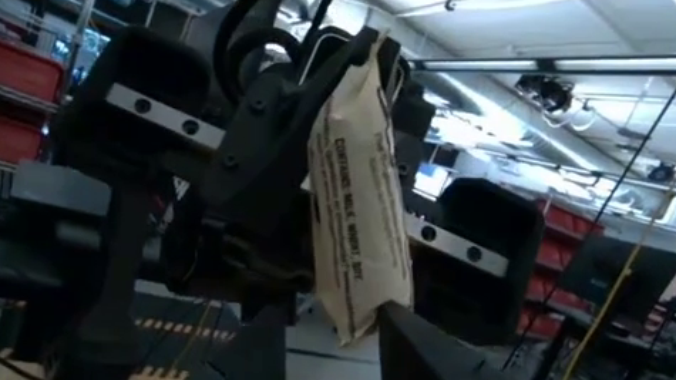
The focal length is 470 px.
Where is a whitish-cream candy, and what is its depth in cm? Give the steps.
Pixel: (359, 198)
Opposite edges: (352, 66), (366, 331)
Apparent span = √((366 - 352)² + (331 - 66)²) = 265 px
Physical span ≈ 6.8 cm
Depth = focal length · physical span / apparent span = 470 · 6.8 / 265 = 12.1 cm
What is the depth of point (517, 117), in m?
5.210
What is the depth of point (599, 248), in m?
2.666
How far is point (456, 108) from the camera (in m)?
5.374
